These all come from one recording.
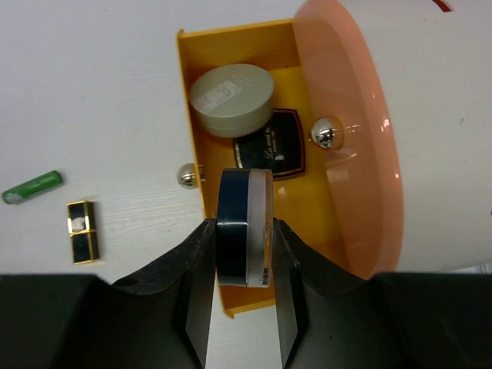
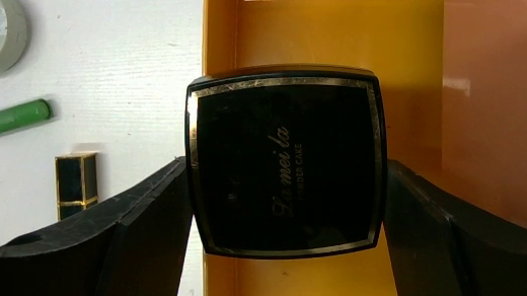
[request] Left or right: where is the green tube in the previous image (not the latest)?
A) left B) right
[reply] A)
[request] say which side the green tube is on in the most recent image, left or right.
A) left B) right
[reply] A)
